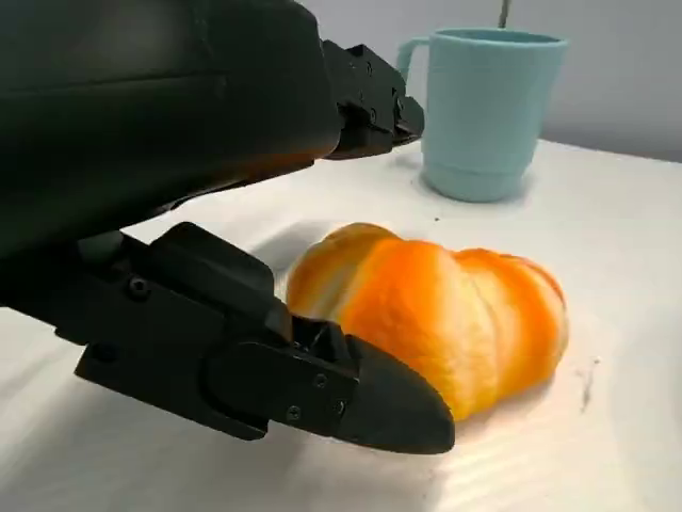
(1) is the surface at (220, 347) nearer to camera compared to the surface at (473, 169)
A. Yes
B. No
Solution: A. Yes
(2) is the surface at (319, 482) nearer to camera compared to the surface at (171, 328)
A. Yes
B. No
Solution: B. No
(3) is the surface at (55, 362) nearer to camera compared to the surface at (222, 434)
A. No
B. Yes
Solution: A. No
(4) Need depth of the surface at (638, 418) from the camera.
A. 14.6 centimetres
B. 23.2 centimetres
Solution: A. 14.6 centimetres
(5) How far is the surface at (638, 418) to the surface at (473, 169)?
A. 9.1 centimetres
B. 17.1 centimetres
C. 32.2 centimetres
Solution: B. 17.1 centimetres
